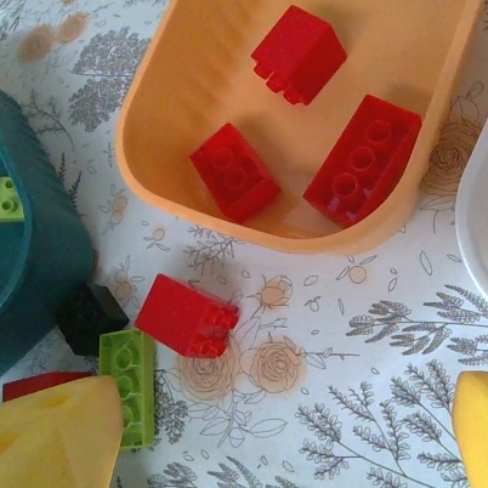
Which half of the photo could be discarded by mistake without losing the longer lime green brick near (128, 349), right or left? Right
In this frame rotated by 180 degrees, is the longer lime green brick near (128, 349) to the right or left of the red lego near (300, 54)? Right
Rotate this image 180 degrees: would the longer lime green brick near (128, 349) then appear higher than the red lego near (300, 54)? Yes
